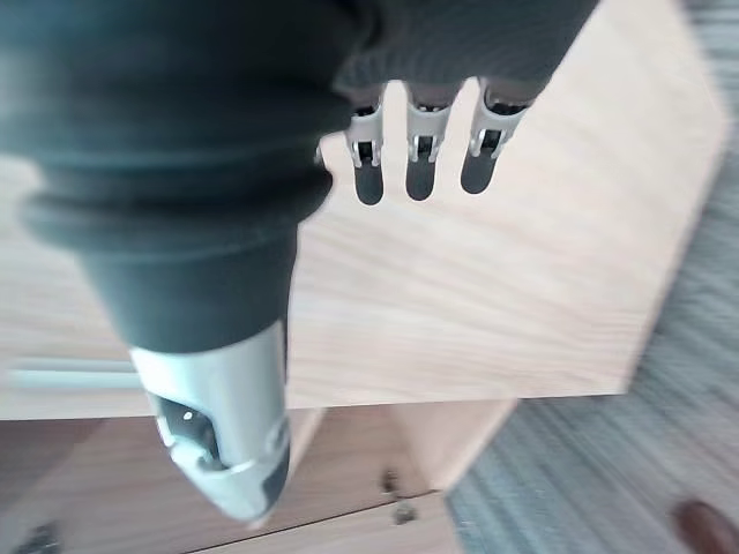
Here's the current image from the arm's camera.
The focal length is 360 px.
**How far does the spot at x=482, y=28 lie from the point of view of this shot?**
About 65 mm

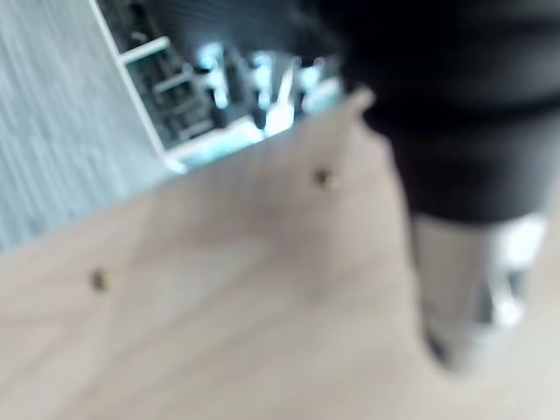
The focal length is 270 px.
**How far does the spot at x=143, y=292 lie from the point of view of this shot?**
About 132 mm

